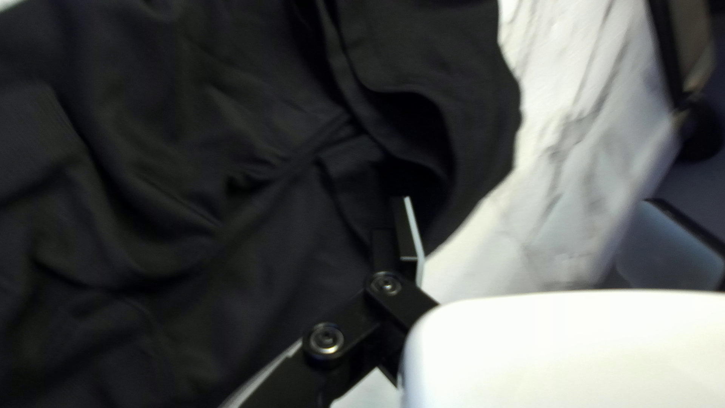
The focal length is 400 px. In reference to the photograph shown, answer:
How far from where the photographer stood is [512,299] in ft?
0.253

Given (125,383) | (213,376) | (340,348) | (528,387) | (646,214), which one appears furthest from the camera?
(213,376)

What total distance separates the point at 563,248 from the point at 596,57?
201 millimetres

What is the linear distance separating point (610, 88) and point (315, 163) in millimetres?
371

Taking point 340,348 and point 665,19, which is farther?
point 665,19

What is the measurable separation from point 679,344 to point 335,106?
20.2 centimetres

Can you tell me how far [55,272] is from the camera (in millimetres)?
162

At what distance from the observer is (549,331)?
2.76 inches

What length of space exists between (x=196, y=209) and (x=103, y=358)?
3.08 inches

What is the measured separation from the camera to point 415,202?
27.6cm

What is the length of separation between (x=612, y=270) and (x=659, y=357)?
521mm

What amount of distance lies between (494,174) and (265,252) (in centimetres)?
17.4

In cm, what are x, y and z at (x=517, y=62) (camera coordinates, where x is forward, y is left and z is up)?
(34.3, -14.0, 12.2)

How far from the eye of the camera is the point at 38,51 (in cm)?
16.1

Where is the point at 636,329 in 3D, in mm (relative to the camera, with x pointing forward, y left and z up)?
(70, -50, -22)

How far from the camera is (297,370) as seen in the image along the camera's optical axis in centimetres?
8.9

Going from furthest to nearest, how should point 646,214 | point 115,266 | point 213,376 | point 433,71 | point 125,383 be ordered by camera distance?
1. point 433,71
2. point 213,376
3. point 125,383
4. point 115,266
5. point 646,214

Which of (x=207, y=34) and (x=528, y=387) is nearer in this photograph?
(x=528, y=387)

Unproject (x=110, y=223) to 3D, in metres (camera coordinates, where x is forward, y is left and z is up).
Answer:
(0.166, 0.102, -0.008)

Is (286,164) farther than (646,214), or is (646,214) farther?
(286,164)

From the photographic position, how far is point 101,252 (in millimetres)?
165

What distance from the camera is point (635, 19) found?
0.441 metres

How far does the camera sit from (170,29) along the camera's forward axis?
0.171 m
